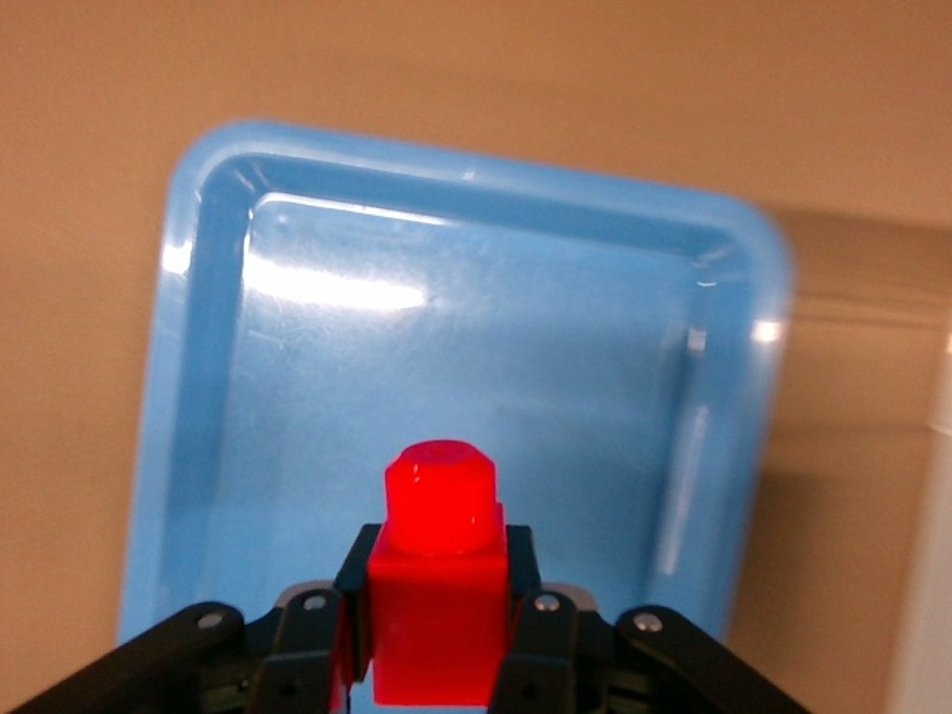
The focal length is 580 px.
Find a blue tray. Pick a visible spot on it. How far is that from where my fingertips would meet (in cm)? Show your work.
Where the fingertips would meet: pixel (444, 581), depth ≈ 16.4 cm
Blue tray: pixel (368, 298), depth ≈ 27.6 cm
Ahead = object depth - fingertip depth = 27.6 - 16.4 = 11.2 cm
Right of the fingertips ≈ -4.3 cm
Down from the fingertips ≈ -9.3 cm
Total distance = sqrt(ahead^2 + right^2 + down^2) = sqrt(11.2^2 + (-4.3)^2 + (-9.3)^2) = 15.2 cm
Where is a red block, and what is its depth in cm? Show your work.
Location: (438, 558)
Edges: (369, 572), (506, 572)
Apparent span = 506 - 369 = 137 px
Actual span ≈ 2.9 cm
Distance from the camera = focal length * actual span / apparent span = 580 * 2.9 / 137 = 12.3 cm
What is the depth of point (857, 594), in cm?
29.0
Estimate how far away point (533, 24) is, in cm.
27.0
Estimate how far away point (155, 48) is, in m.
0.270
